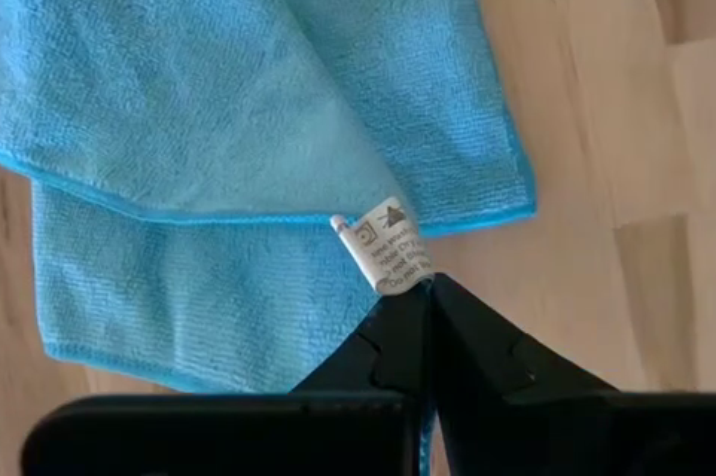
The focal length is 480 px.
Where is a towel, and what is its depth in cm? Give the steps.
Position in the image: (225, 88)
Opposite edges: (5, 165), (527, 165)
Apparent size = 527 - 5 = 522 px
Actual size ≈ 20.9 cm
Depth = focal length * actual size / apparent size = 480 * 20.9 / 522 = 19.2 cm
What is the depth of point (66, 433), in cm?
3.5
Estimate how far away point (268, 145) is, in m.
0.189
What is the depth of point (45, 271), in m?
0.191
